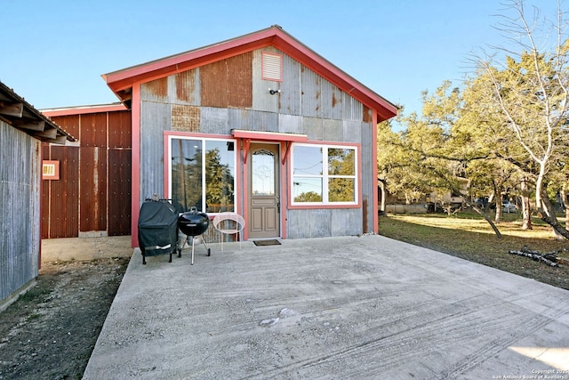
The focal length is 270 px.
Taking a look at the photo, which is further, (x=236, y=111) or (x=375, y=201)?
(x=375, y=201)

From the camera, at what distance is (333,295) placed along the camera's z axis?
3158 mm

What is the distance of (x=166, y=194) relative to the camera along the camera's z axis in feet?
17.7

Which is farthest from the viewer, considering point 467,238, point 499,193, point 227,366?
point 499,193

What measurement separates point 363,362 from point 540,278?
16.3ft

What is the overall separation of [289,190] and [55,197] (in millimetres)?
6226

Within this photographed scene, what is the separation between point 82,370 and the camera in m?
2.17

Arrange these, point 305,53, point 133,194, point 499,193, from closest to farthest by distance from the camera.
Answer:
point 133,194 < point 305,53 < point 499,193

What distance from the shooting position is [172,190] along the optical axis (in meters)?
5.44

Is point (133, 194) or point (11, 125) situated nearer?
point (11, 125)

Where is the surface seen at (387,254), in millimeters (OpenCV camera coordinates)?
(1898, 1199, 5016)

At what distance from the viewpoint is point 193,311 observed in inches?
107

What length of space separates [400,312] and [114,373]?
2.48m

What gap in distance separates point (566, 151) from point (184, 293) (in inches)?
361

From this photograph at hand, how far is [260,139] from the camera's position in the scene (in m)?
5.81

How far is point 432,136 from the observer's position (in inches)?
432

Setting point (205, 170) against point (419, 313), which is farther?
point (205, 170)

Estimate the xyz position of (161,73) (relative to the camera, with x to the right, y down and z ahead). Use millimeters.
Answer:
(-2453, -2320, 5406)

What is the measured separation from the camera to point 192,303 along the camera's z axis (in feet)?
9.44

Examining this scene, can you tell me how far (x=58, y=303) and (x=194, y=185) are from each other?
9.24 feet

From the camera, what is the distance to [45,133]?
157 inches

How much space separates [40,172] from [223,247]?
3.21m

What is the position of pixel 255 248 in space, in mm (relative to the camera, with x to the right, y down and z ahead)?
(-569, 1156, 5348)
